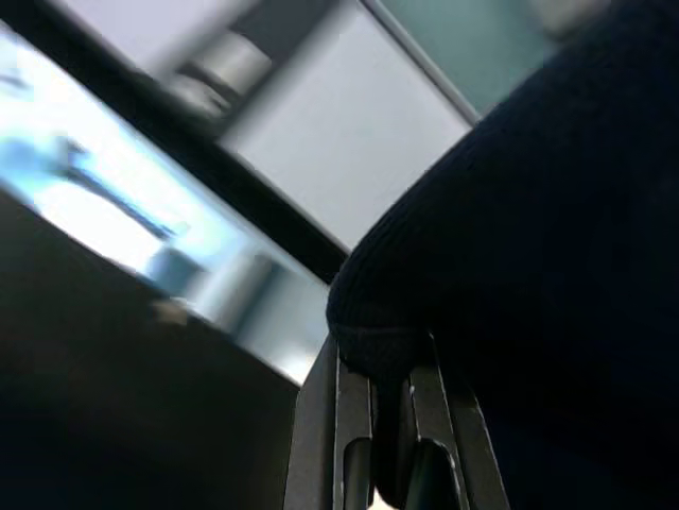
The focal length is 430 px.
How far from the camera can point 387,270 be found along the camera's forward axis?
0.068 metres

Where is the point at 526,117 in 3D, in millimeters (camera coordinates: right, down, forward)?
(30, -22, 68)

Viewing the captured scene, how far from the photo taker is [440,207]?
0.215 ft

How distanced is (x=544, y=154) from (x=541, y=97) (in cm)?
1.0

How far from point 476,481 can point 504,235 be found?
0.124ft

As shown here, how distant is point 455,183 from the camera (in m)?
0.065

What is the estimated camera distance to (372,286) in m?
0.069

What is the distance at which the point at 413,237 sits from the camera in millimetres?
67

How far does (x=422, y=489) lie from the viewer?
0.063 meters

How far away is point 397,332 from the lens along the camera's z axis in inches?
2.81

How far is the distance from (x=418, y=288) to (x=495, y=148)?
2.6 centimetres

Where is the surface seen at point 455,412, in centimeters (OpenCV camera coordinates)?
(1.8, 2.5, 6.8)

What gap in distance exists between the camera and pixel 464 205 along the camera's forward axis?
0.214 feet

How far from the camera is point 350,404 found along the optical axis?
6.8 cm

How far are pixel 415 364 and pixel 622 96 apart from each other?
0.053m

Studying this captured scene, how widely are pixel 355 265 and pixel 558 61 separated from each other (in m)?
0.044

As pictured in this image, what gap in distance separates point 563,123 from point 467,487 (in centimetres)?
6.0

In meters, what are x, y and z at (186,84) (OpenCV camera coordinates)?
(-0.330, -0.362, 0.921)
